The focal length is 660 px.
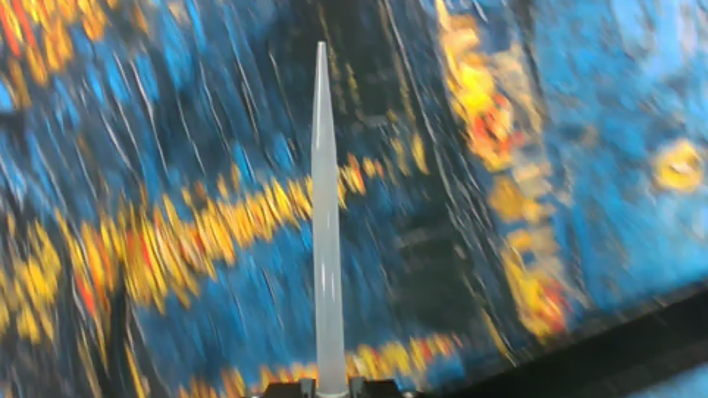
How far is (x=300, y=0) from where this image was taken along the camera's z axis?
318 millimetres

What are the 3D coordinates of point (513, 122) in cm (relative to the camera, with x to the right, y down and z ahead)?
(7.8, -3.8, 32.9)

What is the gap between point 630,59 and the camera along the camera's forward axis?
0.318 m

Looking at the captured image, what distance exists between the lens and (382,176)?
13.38 inches

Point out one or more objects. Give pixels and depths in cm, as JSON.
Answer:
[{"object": "cloth", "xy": [44, 244], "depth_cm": 36.0}]

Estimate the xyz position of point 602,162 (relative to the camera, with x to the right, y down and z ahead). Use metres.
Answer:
(0.123, -0.018, 0.332)

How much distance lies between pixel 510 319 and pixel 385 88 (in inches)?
5.48

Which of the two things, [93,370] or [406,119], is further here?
[93,370]

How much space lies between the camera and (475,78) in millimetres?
324

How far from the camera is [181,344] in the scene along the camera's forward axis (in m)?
0.370

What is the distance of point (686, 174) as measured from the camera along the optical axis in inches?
13.04

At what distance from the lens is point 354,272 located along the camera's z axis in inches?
13.95

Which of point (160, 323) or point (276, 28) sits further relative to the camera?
point (160, 323)

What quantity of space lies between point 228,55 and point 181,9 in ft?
0.101

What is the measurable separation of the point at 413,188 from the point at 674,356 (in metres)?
0.161

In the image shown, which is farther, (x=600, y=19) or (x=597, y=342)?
(x=597, y=342)

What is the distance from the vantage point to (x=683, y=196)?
0.334 meters

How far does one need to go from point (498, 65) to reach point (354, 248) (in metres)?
0.118
